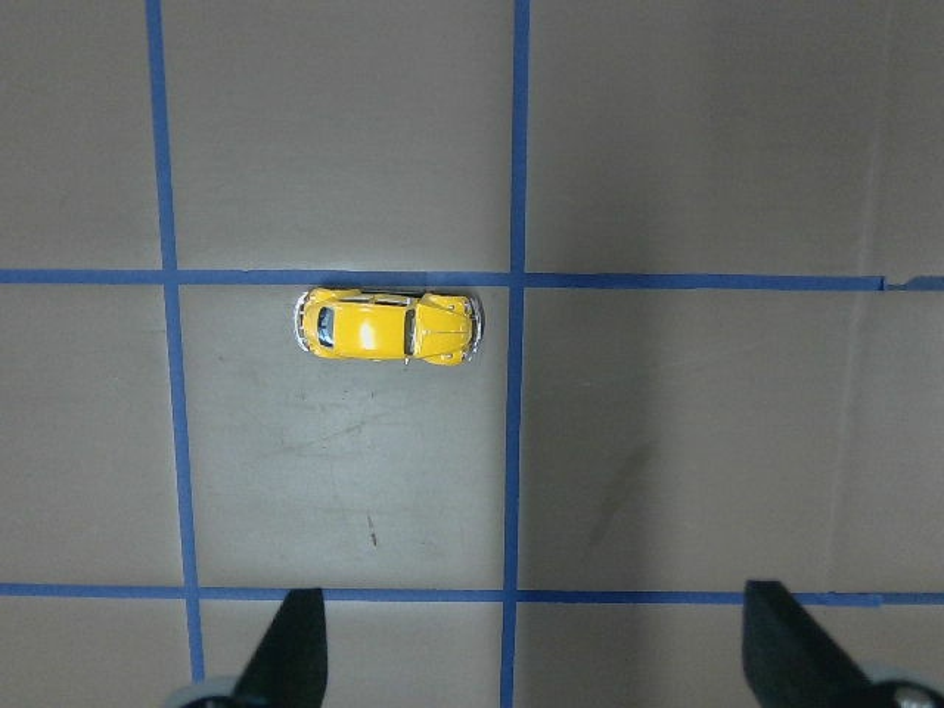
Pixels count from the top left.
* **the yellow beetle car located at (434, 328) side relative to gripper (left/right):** left
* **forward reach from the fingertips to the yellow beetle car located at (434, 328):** 29.6 centimetres
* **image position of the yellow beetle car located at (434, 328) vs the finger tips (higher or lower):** higher
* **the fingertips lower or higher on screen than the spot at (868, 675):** higher
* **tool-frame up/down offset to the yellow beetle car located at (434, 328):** up: 4.3 centimetres
